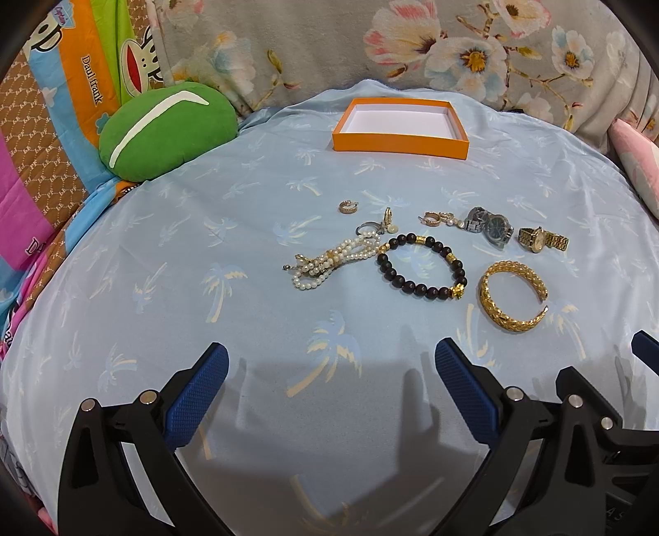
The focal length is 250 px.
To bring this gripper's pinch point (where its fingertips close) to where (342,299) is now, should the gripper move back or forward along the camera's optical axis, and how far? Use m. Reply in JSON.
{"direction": "forward", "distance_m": 0.035}

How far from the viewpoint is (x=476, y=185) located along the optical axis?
260 mm

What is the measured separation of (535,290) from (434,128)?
36.9cm

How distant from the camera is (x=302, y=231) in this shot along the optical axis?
0.22 meters

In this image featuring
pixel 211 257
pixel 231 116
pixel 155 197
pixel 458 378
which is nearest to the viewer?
pixel 458 378

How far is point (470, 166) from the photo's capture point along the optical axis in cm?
29.9

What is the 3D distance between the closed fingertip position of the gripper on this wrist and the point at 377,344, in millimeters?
31

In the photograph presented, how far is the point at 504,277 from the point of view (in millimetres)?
159

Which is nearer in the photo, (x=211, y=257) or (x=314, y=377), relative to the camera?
(x=314, y=377)

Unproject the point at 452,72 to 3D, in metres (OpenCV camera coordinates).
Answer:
(0.291, -0.462, 0.414)

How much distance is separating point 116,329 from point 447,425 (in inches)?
10.12

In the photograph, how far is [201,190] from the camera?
1.061ft

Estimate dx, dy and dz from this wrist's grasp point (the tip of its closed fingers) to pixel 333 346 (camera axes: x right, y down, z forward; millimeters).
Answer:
(3, 11, 12)

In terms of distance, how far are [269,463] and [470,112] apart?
624 millimetres

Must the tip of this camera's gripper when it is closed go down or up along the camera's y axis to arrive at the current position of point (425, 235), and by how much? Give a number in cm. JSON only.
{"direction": "up", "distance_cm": 6.2}

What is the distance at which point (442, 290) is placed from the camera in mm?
154

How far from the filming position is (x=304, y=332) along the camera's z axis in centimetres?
15.1

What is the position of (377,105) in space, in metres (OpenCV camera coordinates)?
(0.104, -0.348, 0.457)

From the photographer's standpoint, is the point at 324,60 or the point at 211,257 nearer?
the point at 211,257

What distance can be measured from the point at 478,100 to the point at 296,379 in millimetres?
707

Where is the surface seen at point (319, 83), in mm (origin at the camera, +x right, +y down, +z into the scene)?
(-24, -450, 500)

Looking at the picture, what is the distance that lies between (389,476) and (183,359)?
14.2 cm

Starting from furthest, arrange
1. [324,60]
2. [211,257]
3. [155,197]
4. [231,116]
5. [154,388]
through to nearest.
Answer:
1. [231,116]
2. [324,60]
3. [155,197]
4. [211,257]
5. [154,388]

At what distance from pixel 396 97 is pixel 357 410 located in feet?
1.82

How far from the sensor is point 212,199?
11.58 inches

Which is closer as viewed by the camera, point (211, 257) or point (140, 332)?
point (140, 332)

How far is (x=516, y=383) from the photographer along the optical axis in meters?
0.10
